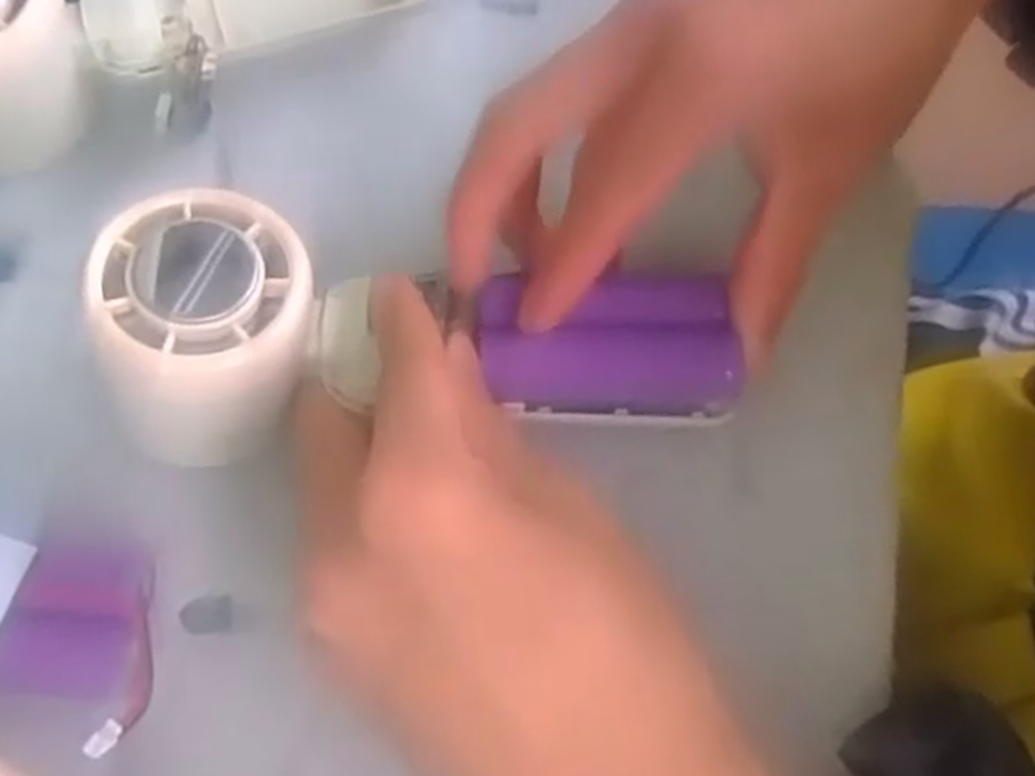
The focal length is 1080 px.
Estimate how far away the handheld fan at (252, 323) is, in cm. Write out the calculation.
Endpoints: (88, 344), (720, 281)
Actual span ≈ 16.7 cm
Span in pixels = sqrt((720 - 88)^2 + (344 - 281)^2) = 635 px
Depth = focal length * actual span / span in pixels = 1080 * 16.7 / 635 = 28.4 cm
